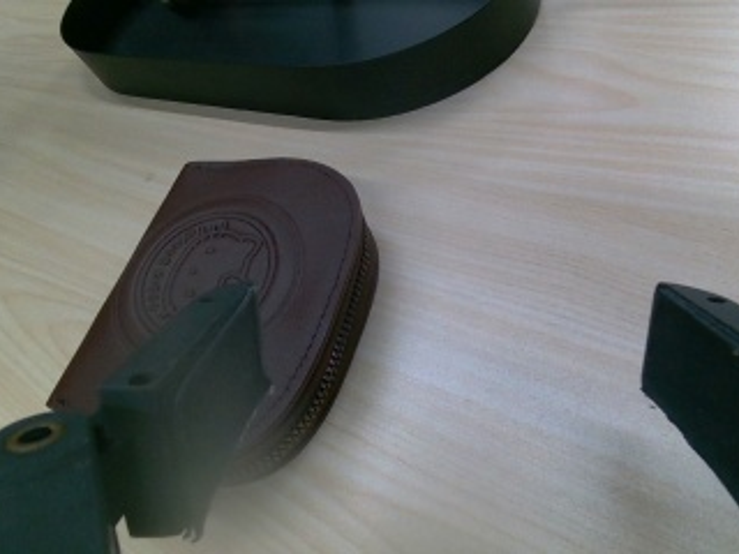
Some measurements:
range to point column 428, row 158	203 mm.
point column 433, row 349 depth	158 mm.
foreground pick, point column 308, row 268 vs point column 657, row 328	Point column 657, row 328.
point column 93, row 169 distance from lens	275 mm.
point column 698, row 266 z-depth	144 mm.
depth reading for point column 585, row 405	135 mm.
